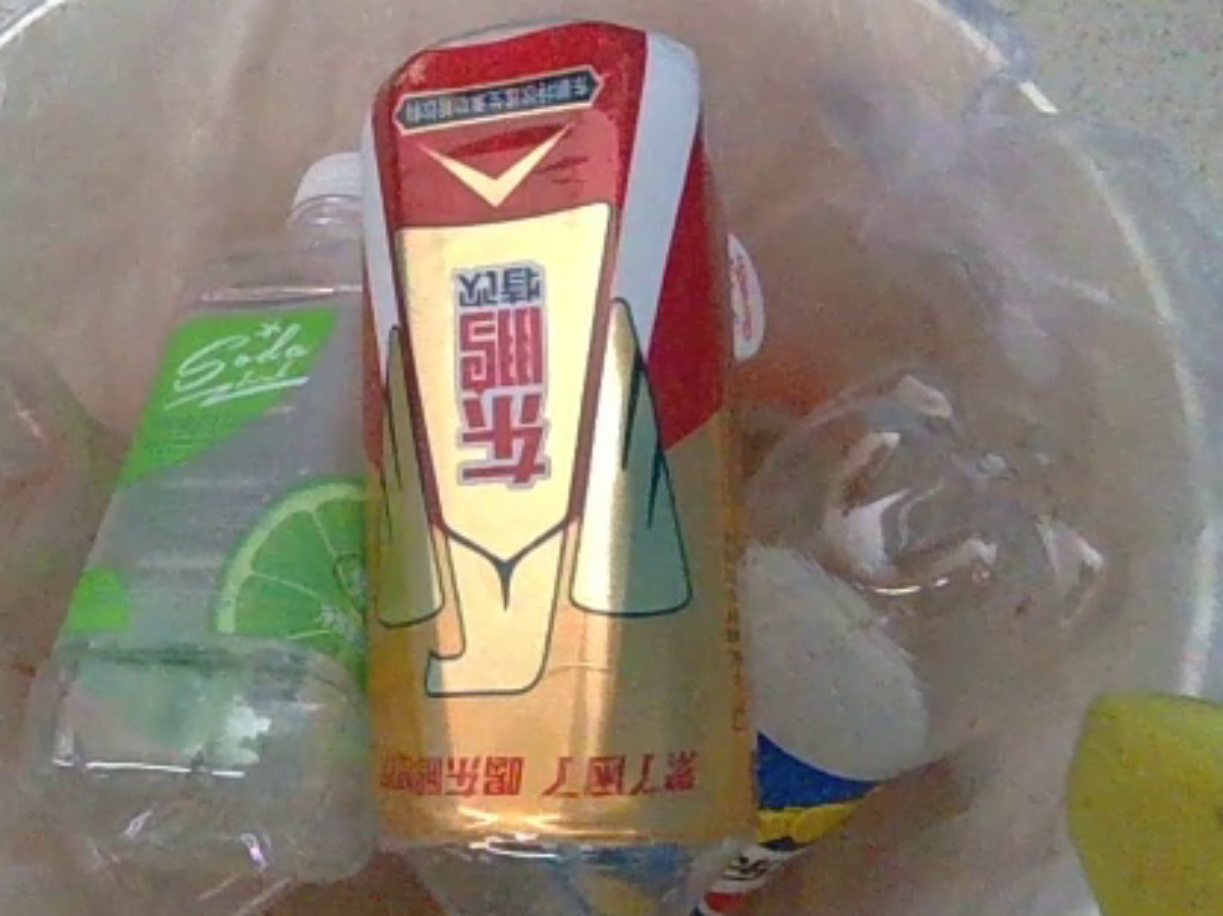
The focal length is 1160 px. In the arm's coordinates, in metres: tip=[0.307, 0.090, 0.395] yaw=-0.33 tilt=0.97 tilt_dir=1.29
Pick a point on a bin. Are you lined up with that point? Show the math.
Bin: pixel (33, 195)
Going straight down, the gripper lands at: (537, 839)
Offset right in the image ≈ -0.116 m
Offset up in the image ≈ 0.144 m
Image right, in the arm's axes = (cos(yaw), sin(yaw)) = (cos(-0.33), sin(-0.33)) = (0.946, -0.324)
Image up, in the arm's axes = (-sin(yaw), cos(yaw)) = (0.324, 0.946)
Move = offset right · image right + offset up · image up = -0.116 · (0.946, -0.324) + 0.144 · (0.324, 0.946) = (-0.063, 0.174) m
Goal = tip + move = (0.307, 0.090) + (-0.063, 0.174) = (0.244, 0.264) m
Length of the move = √((-0.063)² + 0.174²) = 0.185 m
Lined up (within 0.02 m)? 0.185 ≥ 0.02, so no
